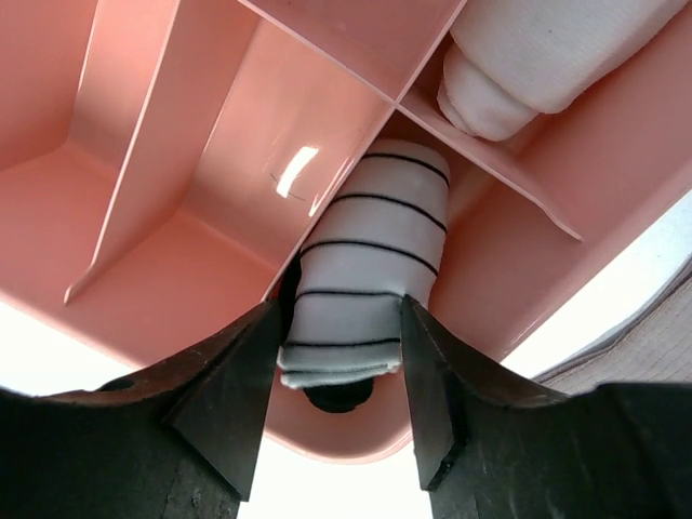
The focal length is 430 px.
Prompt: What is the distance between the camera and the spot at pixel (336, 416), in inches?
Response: 6.4 in.

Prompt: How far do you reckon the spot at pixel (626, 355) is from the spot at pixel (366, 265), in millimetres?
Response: Around 158 mm.

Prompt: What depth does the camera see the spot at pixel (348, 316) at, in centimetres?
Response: Around 13.7 cm.

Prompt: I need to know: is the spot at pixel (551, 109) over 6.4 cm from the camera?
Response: Yes.

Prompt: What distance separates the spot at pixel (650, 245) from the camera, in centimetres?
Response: I'd estimate 18.8 cm.

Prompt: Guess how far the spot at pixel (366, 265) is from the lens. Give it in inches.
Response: 5.5 in, roughly.

